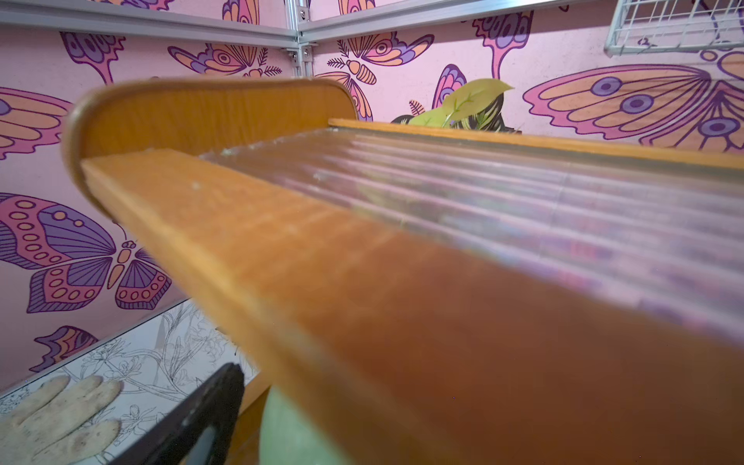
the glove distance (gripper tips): 415mm.
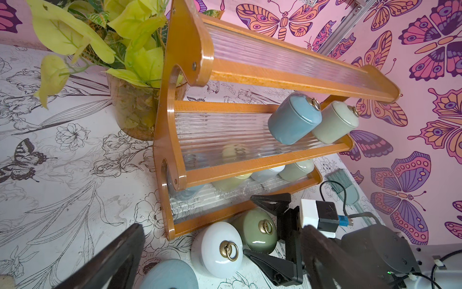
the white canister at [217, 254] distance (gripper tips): 191mm.
